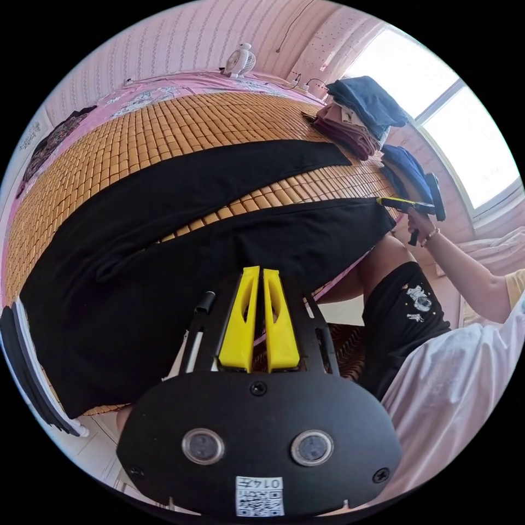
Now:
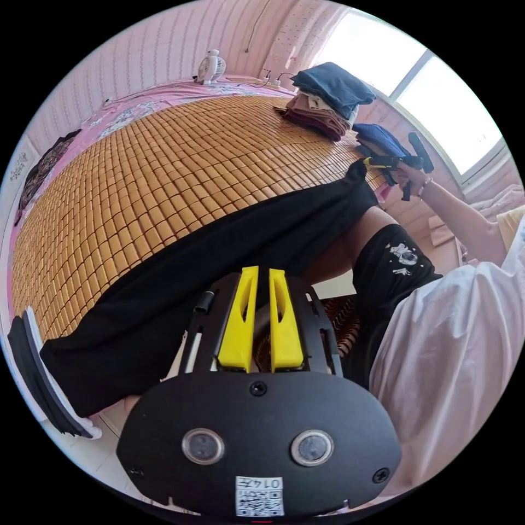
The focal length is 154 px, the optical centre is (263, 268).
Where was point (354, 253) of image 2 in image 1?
[368, 284]
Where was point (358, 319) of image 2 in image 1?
[363, 355]
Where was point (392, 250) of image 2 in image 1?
[409, 292]
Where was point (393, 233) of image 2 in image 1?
[411, 273]
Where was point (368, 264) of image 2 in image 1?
[383, 302]
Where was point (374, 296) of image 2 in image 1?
[384, 337]
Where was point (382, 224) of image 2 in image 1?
[402, 260]
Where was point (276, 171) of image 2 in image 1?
[302, 185]
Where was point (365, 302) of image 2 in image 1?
[375, 343]
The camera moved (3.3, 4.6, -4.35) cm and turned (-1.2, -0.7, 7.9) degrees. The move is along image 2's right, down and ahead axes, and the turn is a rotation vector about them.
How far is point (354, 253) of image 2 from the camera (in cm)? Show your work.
In image 1: (368, 284)
Lens distortion: too large to triangulate
Estimated depth ≈ 43.4 cm
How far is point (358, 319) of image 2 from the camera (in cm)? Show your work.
In image 1: (363, 355)
Lens distortion: too large to triangulate
Estimated depth ≈ 34.1 cm
